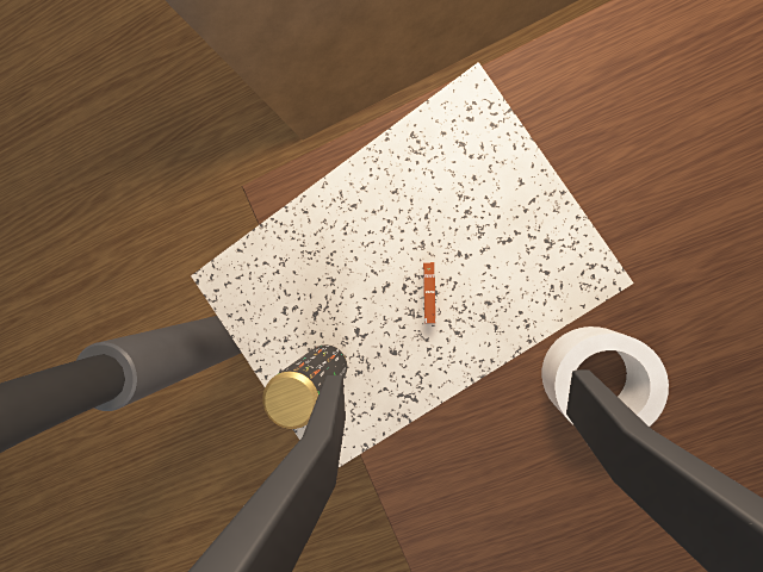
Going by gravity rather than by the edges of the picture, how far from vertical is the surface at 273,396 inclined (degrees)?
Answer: Approximately 89 deg.
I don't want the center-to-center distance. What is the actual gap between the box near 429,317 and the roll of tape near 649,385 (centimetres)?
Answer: Approximately 13.2 cm.
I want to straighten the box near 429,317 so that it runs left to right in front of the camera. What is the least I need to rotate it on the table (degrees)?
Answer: Approximately 88 deg.
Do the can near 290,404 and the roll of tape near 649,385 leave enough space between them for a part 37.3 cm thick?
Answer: Nope.
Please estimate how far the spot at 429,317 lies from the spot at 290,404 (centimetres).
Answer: Approximately 18.2 cm.
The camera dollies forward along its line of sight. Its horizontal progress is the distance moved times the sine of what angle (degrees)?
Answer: Approximately 7 deg.
